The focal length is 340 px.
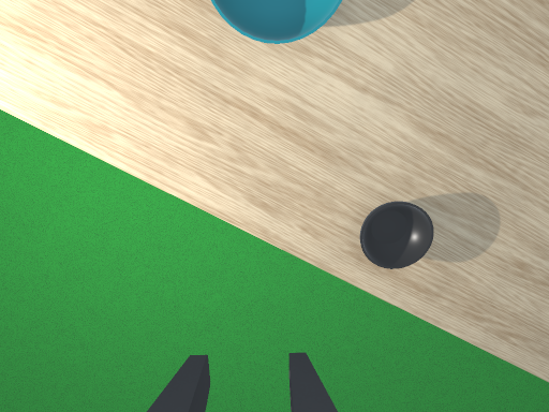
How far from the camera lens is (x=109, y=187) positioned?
1.374 m

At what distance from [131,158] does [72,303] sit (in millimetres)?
1440

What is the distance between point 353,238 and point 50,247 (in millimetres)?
1474

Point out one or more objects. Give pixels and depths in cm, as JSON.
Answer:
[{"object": "bowl", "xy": [396, 235], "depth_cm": 46.0}]

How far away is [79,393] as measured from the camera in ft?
5.678

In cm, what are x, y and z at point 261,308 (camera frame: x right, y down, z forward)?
(-6.2, 47.1, 155.6)

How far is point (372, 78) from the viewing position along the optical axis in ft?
1.310

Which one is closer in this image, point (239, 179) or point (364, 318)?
point (239, 179)

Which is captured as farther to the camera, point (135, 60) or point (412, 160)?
point (412, 160)

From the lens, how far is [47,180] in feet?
4.487

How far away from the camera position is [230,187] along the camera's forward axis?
444 mm

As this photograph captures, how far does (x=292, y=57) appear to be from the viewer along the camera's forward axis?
393mm

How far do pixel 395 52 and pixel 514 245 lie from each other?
1.018 feet

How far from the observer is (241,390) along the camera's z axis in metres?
1.714

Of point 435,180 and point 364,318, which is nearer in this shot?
point 435,180

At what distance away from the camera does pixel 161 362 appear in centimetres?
166.1

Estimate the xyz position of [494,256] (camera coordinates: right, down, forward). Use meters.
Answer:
(0.308, 0.071, 0.473)

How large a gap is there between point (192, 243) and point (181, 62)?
1.132 metres
